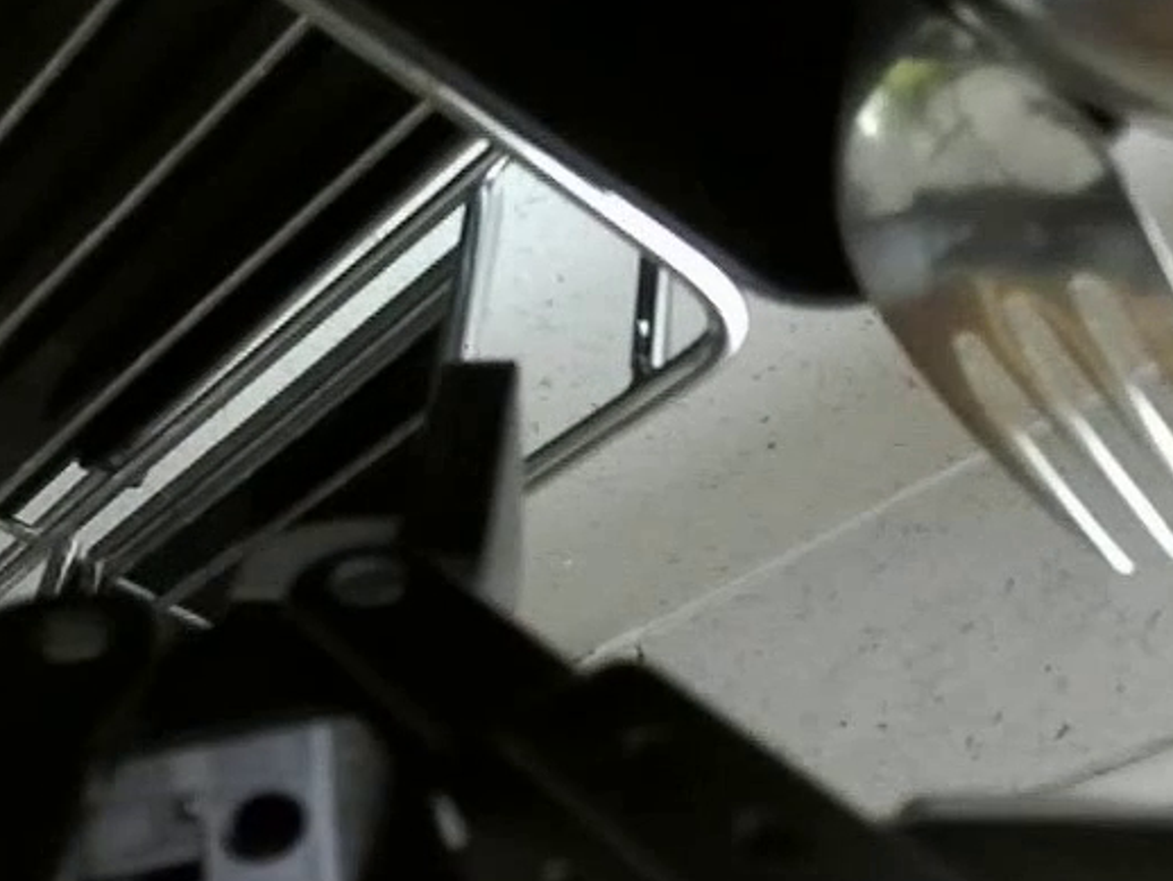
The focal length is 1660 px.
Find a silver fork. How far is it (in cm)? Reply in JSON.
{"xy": [1020, 281], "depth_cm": 14.6}
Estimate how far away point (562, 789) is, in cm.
8.7
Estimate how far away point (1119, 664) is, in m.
0.400
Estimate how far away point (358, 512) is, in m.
0.358
